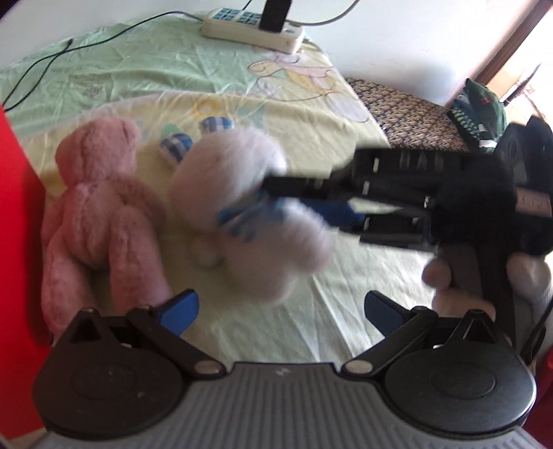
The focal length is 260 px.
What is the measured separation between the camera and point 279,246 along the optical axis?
0.154m

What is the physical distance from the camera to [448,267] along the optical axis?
0.406 ft

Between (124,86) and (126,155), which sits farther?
(124,86)

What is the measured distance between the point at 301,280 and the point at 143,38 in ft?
1.427

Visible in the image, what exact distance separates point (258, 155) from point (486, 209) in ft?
0.427

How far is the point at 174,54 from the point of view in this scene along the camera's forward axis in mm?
278

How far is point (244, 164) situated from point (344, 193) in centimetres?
5.9

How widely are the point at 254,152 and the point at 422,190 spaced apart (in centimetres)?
9.6

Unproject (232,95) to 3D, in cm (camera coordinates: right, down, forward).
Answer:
(-5.9, -15.0, 25.5)

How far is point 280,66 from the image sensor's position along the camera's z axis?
32.2cm

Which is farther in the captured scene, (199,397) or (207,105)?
(207,105)

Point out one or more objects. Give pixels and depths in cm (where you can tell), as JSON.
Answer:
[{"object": "white plush toy", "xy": [249, 204], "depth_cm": 15.3}, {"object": "power strip", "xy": [252, 29], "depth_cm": 30.9}, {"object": "bed sheet", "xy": [345, 304], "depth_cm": 19.5}, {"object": "pink plush bear", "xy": [100, 214], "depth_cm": 12.6}, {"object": "red box", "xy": [17, 214]}, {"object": "woven mat", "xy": [408, 114], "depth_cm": 64.4}]

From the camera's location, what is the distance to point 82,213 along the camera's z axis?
0.393 feet

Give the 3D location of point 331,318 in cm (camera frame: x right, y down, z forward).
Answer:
(3.5, 6.8, 18.7)

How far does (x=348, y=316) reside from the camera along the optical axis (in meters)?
0.191

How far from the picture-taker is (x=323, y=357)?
0.562 ft

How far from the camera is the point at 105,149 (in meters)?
0.133

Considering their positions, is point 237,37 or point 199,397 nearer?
point 199,397
